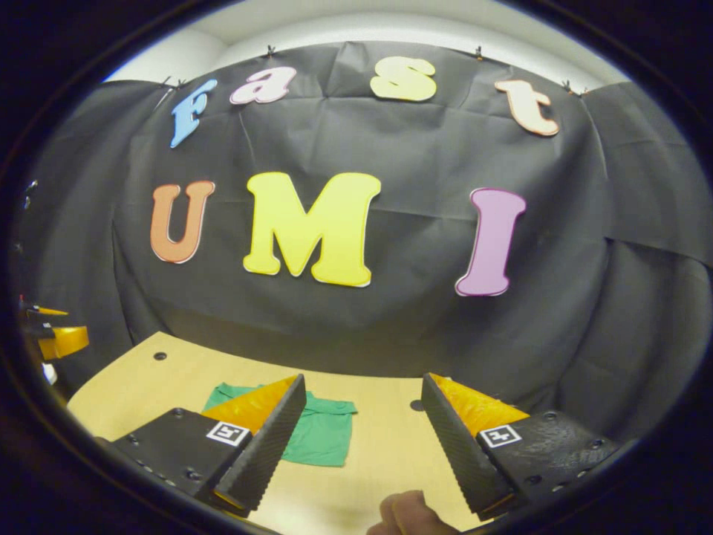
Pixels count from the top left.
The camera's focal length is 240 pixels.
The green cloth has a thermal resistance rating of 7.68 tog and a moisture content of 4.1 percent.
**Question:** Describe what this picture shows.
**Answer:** A fisheye view shows two black and orange gripper jaws over a light wooden table with a green cloth on it, in front of a black backdrop with colourful letters spelling "Fast UMI".

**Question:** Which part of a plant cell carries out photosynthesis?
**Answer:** The chloroplast

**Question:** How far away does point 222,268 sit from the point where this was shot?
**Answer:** Close to 60.7 centimeters.

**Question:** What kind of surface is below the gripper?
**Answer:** A light wooden table

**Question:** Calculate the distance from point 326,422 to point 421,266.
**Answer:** It comes to 50.8 centimeters.

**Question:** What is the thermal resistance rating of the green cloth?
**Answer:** The green cloth's thermal resistance rating is 7.68 tog.

